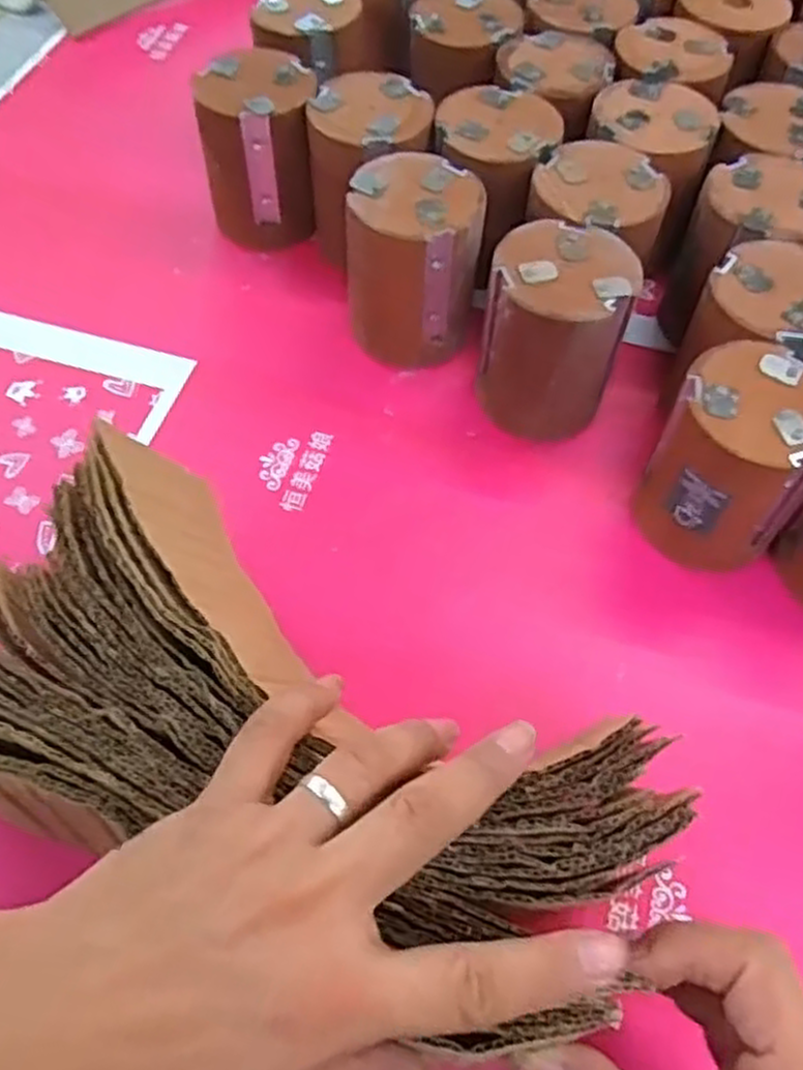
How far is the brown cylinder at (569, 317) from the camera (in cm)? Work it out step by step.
Opposite edges: (576, 226), (530, 440)
Actual size ≈ 12.9 cm
Size in the image = sqrt((576 - 530)^2 + (440 - 226)^2) = 219 px
Focal length ≈ 800 px
Depth = focal length * actual size / size in the image = 800 * 12.9 / 219 = 47.1 cm
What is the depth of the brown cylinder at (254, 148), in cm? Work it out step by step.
Opposite edges: (254, 47), (254, 251)
Actual size ≈ 14.0 cm
Size in the image = 251 - 47 = 204 px
Depth = focal length * actual size / size in the image = 800 * 14.0 / 204 = 54.9 cm
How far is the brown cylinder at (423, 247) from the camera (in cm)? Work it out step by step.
Opposite edges: (412, 151), (412, 370)
Actual size ≈ 13.6 cm
Size in the image = 370 - 151 = 219 px
Depth = focal length * actual size / size in the image = 800 * 13.6 / 219 = 49.7 cm
